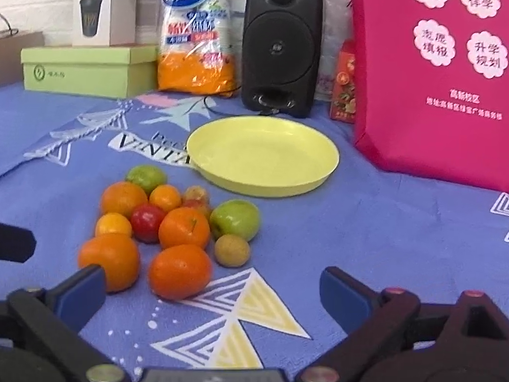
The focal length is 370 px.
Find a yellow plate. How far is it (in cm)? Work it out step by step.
Pixel: (258, 156)
Endpoints: (190, 156), (339, 156)
Size in the image = 339 − 190 = 149 px
Real size ≈ 17.8 cm
Depth = focal length × real size ÷ size in the image = 370 × 17.8 ÷ 149 = 44.2 cm
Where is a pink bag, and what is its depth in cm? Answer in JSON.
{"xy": [449, 94], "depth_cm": 40.9}
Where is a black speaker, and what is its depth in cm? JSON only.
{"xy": [283, 18], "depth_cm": 52.0}
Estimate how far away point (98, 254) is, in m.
0.236
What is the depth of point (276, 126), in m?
0.508
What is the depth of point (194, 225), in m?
0.276
